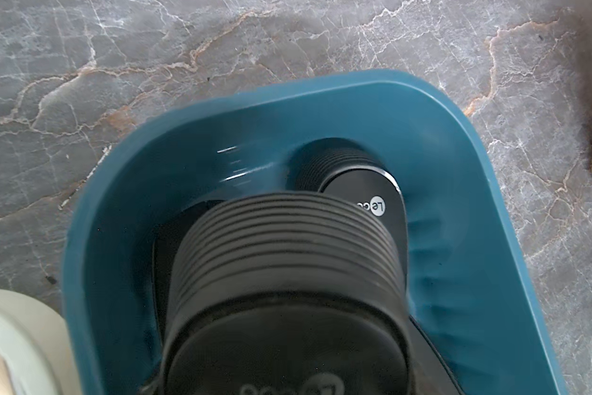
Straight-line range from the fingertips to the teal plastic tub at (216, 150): 7.8 cm.
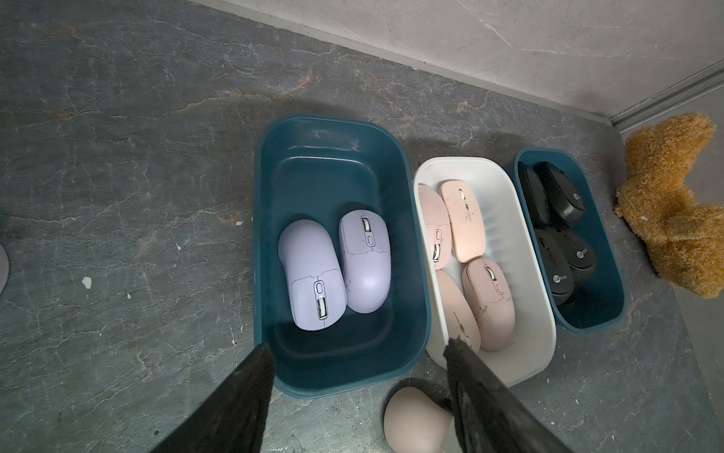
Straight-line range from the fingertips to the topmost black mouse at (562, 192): 42.2 cm.
